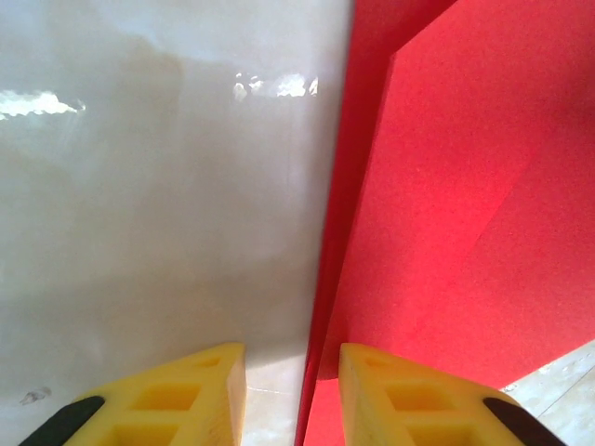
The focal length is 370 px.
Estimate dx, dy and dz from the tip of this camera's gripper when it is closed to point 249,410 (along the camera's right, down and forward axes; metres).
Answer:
(-0.012, 0.017, 0.007)

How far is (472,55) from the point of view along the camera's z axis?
81 mm

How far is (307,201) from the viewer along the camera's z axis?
0.273 feet

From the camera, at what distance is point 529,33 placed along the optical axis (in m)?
0.083

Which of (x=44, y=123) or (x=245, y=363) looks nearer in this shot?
(x=44, y=123)

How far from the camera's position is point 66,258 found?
71mm

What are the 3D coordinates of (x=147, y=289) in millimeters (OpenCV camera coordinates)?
(-31, 14, 78)

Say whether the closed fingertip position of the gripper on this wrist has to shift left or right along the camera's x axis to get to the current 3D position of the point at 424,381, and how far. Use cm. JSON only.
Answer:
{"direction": "right", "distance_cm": 2.5}

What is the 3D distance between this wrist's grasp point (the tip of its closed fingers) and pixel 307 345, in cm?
0.6

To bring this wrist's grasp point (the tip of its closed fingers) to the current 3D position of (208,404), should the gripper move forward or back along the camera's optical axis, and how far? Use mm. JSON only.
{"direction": "back", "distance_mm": 32}

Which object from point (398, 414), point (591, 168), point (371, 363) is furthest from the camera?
point (591, 168)

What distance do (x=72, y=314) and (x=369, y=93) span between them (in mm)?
77

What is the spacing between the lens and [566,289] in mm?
123

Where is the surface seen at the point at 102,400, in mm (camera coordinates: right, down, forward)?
(-33, 30, 62)

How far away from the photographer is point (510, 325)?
0.122 meters

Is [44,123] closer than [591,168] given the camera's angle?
Yes

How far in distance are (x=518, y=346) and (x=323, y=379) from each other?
75 millimetres

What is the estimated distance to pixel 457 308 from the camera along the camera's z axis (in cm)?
11.0

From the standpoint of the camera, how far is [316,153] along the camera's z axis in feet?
0.262

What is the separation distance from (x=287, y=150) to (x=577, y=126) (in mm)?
82

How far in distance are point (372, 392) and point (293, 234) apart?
3.7cm

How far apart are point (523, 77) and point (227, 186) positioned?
76 mm

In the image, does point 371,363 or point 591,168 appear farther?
point 591,168

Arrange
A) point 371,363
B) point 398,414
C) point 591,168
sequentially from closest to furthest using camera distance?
point 398,414 < point 371,363 < point 591,168

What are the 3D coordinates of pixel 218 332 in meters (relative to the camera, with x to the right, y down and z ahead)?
(-0.018, 0.026, 0.088)

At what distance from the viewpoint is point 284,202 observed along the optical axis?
0.267 ft
